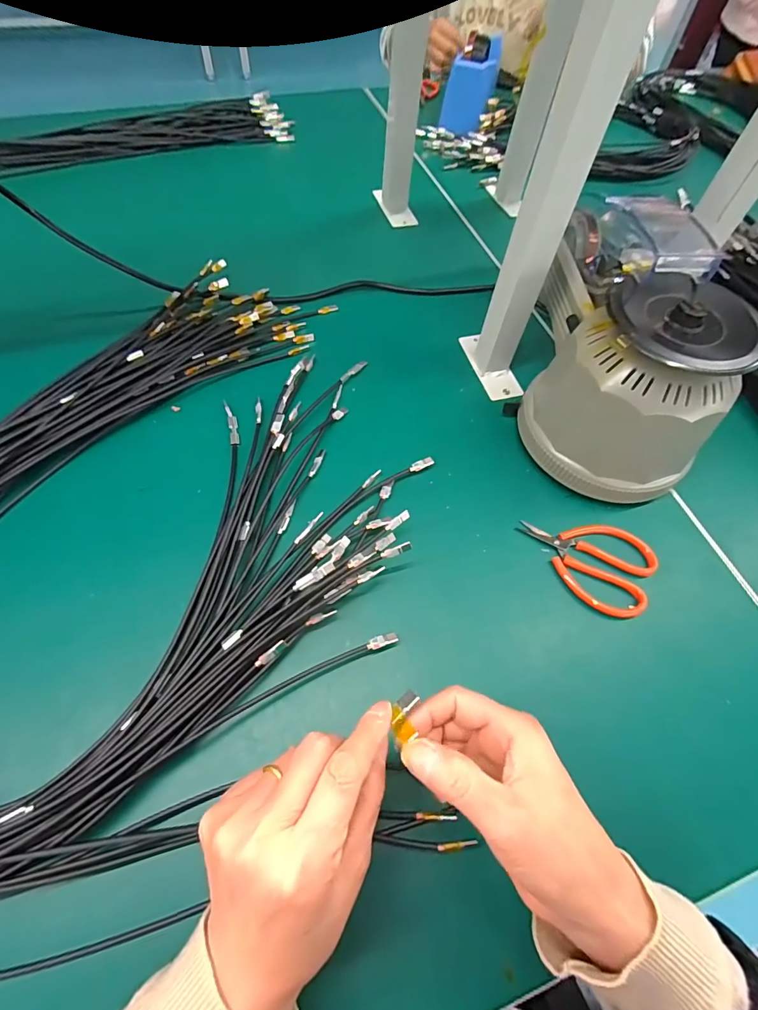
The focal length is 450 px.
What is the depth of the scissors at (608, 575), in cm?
38.3
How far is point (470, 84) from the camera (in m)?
0.74
